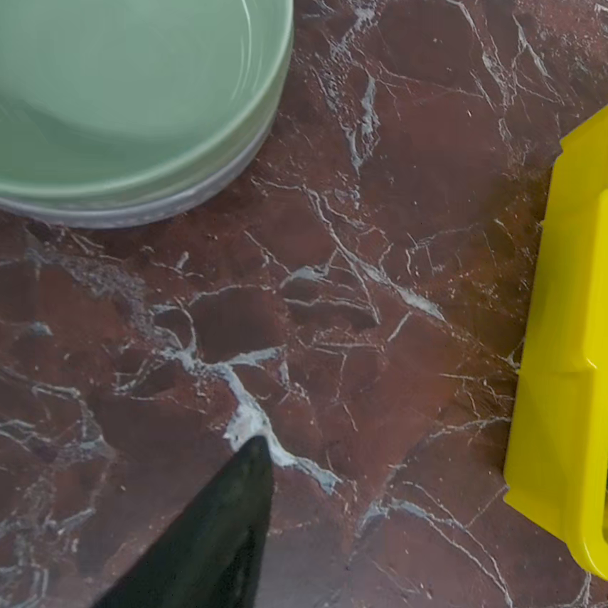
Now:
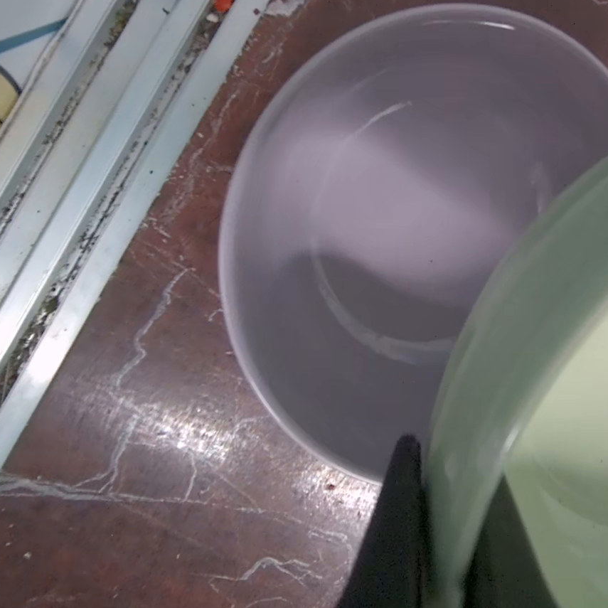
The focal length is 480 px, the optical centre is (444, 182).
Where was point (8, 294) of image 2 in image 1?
out of view
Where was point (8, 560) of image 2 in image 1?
out of view
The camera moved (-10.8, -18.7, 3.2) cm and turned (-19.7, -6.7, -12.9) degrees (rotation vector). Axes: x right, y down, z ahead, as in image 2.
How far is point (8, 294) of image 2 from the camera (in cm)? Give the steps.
Match in image 1: out of view, so can't triangulate
Depth by eye ≈ 20.8 cm
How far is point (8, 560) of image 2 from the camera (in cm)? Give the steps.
Match in image 1: out of view, so can't triangulate
Depth by eye ≈ 18.8 cm
